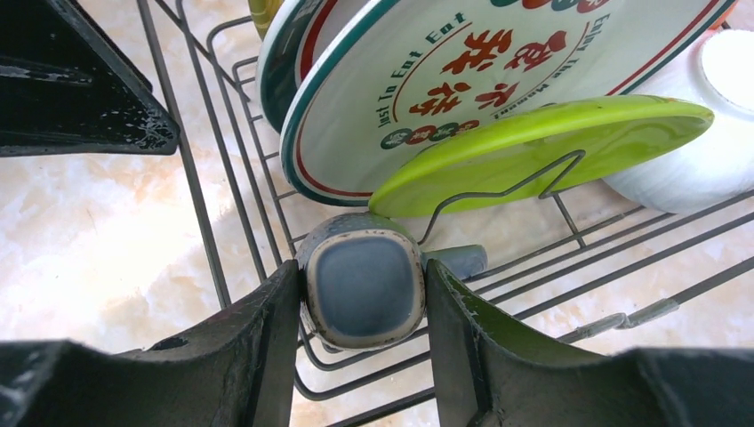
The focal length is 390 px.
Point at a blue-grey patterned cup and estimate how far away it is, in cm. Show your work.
Pixel: (362, 260)
Edges: (365, 349), (401, 226)
Size in pixels = √((401 − 365)² + (349 − 226)²) = 128 px
Physical size ≈ 4.5 cm
Distance from the camera = focal length × physical size ÷ size in pixels = 390 × 4.5 ÷ 128 = 13.7 cm
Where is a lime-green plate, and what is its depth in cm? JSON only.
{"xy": [629, 128], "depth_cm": 15.5}
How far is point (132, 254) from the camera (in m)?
0.256
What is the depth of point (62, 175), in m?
0.269
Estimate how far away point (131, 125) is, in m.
0.130
